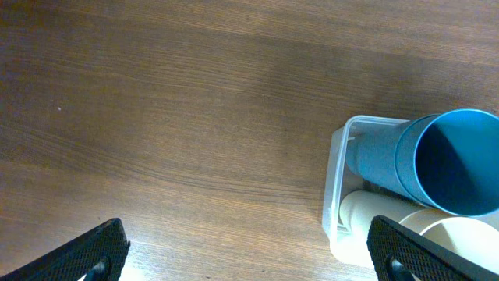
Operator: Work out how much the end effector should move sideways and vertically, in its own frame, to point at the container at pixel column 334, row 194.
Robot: 4.4 inches right, 5.5 inches down
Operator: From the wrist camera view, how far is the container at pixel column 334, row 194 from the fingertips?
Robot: 10.6 inches
